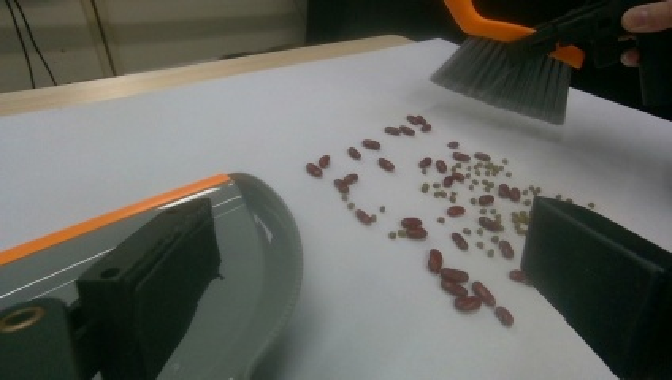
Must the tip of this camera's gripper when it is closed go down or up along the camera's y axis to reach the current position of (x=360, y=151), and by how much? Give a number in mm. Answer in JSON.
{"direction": "up", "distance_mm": 41}

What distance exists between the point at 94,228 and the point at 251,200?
9.2 centimetres

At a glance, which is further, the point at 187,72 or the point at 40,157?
the point at 187,72

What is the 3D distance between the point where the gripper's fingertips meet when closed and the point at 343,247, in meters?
0.113

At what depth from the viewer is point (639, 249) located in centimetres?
6.2

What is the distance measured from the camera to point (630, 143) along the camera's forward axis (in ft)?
1.307

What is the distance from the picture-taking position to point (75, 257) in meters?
0.186

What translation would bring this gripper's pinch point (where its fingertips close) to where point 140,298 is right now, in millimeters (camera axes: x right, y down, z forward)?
(-45, 13, -52)

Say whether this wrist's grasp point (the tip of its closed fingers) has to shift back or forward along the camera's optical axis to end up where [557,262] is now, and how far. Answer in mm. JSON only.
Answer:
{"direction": "back", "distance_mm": 35}

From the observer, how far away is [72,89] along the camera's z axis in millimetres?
374

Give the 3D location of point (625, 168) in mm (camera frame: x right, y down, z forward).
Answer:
(300, -21, 350)

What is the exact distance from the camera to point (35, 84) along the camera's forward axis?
111.6cm

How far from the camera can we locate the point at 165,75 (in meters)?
0.427

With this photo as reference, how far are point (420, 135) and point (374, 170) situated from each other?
0.086 m

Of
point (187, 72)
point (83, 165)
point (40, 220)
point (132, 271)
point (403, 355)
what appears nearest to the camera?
point (132, 271)

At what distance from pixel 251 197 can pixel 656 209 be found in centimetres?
34.7

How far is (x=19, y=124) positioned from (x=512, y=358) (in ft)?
1.289

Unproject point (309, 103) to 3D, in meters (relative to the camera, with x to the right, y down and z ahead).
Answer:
(-0.027, -0.092, 0.370)

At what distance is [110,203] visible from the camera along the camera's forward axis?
22.6 centimetres

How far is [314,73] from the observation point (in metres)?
0.437

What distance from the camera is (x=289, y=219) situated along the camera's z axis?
0.194 metres

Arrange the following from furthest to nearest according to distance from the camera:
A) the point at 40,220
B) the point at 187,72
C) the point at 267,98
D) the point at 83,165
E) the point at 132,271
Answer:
the point at 187,72 > the point at 267,98 > the point at 83,165 > the point at 40,220 > the point at 132,271

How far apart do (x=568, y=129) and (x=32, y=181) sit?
519 millimetres

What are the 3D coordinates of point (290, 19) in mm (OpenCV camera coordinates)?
(-207, -805, 1621)

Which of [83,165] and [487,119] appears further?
[487,119]

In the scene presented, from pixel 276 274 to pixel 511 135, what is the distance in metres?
0.310

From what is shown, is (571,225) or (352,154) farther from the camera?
(352,154)
